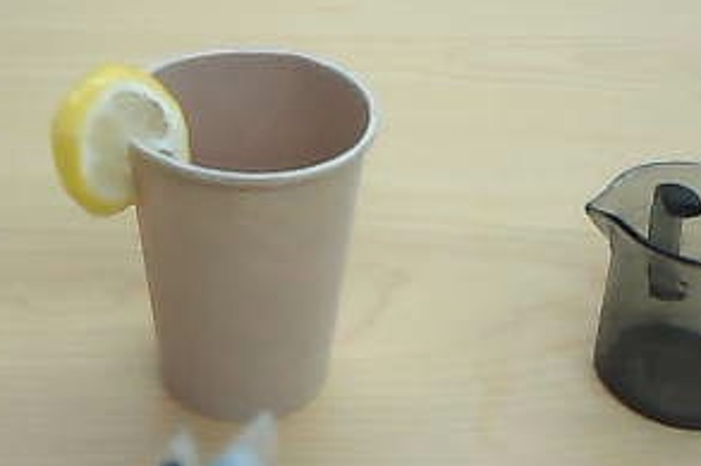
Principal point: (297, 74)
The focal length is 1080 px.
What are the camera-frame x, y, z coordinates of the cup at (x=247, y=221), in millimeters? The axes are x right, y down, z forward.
(-13, 38, 279)
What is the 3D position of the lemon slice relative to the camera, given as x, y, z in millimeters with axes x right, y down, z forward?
(-47, 8, 286)
